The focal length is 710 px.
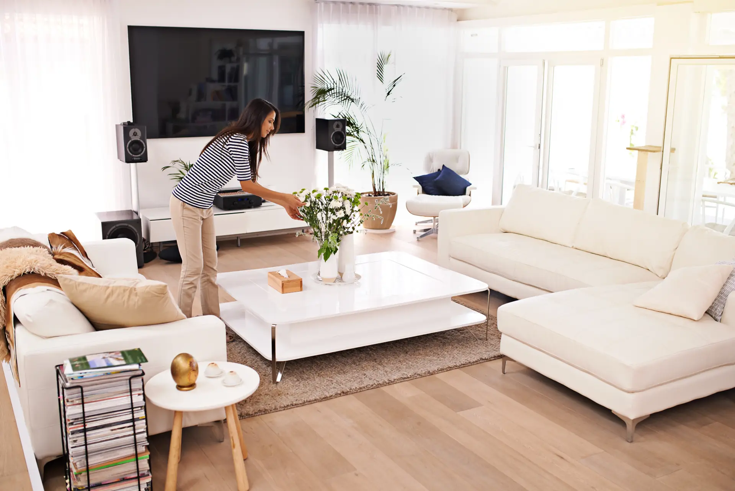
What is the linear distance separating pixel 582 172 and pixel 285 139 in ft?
10.0

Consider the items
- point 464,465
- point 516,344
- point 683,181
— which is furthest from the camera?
point 683,181

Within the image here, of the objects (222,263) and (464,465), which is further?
(222,263)

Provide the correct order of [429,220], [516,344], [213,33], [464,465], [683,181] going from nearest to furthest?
1. [464,465]
2. [516,344]
3. [683,181]
4. [213,33]
5. [429,220]

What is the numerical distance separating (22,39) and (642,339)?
5.45 metres

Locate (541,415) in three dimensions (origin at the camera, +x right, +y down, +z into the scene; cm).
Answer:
(84, 83, 345)

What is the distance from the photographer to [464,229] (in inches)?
215

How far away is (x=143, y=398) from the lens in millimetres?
2656

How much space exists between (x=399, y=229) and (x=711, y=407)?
14.6 ft

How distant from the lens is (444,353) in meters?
4.21

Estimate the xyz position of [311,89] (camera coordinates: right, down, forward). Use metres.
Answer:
(-0.58, -1.63, 7.44)

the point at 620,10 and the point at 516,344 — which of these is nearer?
the point at 516,344

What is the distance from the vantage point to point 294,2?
723 cm

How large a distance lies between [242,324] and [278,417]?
36.4 inches

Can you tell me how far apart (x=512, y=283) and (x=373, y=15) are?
13.2 ft

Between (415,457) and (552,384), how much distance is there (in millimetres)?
1117

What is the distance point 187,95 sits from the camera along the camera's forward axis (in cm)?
680

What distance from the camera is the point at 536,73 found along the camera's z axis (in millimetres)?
7398

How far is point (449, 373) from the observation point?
3959 mm

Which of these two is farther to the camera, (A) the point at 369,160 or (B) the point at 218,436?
(A) the point at 369,160

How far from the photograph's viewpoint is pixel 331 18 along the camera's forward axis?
743 centimetres

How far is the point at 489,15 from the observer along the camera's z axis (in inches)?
307

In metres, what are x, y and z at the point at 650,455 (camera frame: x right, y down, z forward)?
(1.23, 0.91, 3.08)
